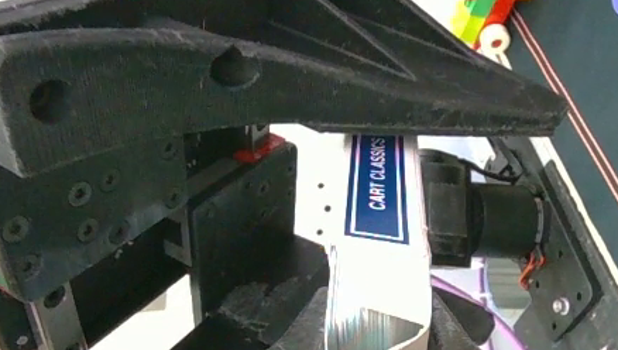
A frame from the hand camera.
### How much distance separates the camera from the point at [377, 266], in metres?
The depth is 0.107 metres.

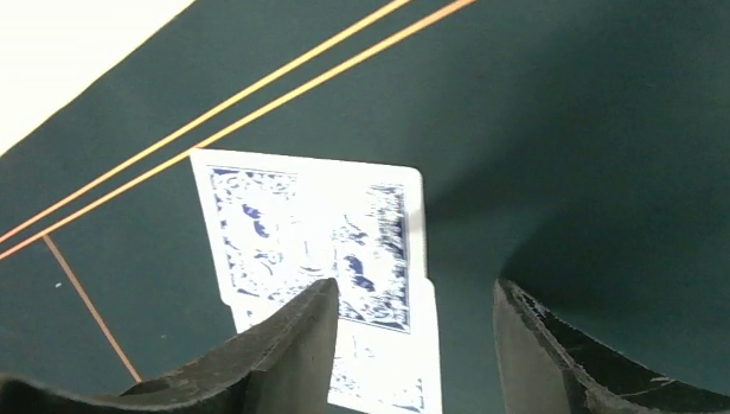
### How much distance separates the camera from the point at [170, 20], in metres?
The depth is 0.172 metres.

